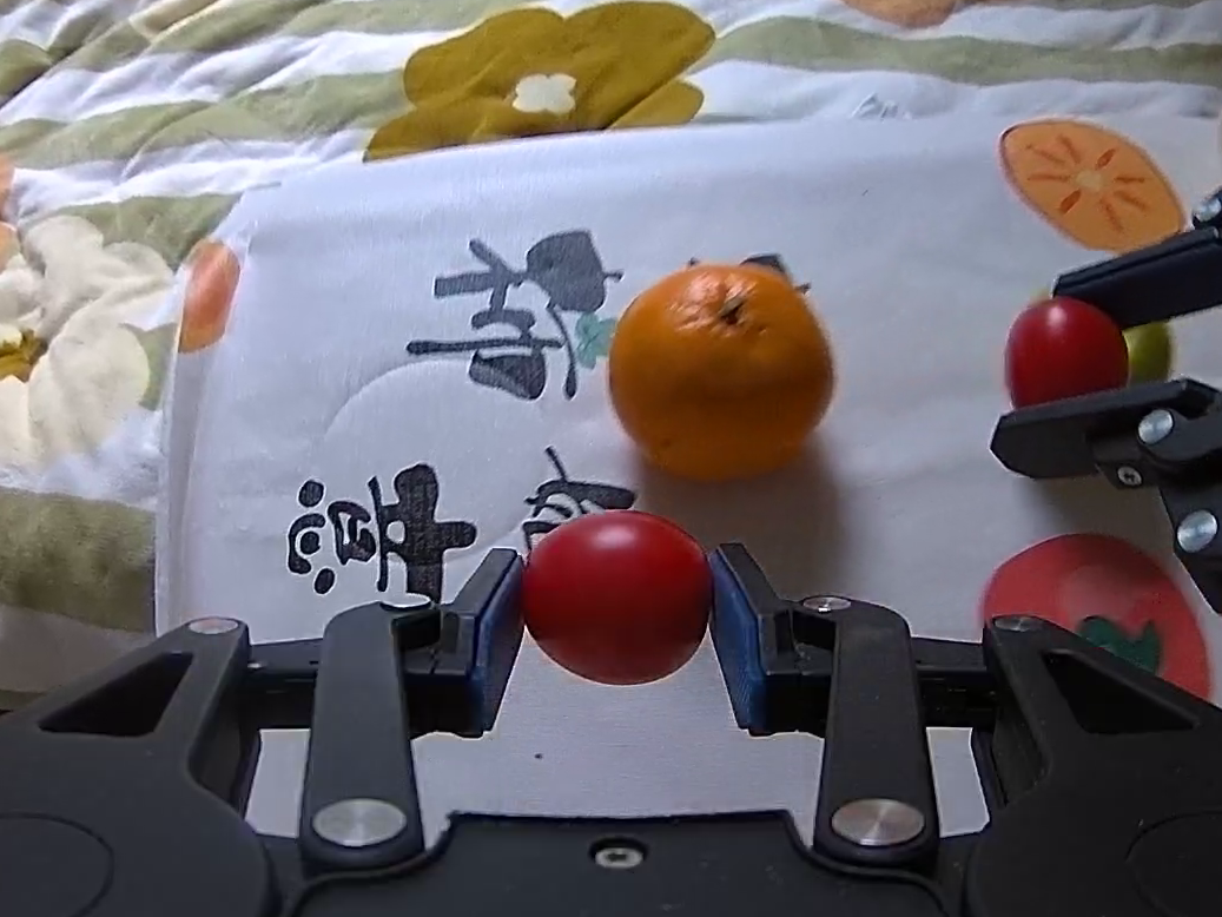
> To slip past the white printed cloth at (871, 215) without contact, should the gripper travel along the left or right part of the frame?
left
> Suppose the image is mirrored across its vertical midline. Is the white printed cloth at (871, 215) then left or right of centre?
left
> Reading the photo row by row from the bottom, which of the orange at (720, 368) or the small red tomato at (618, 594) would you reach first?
the small red tomato
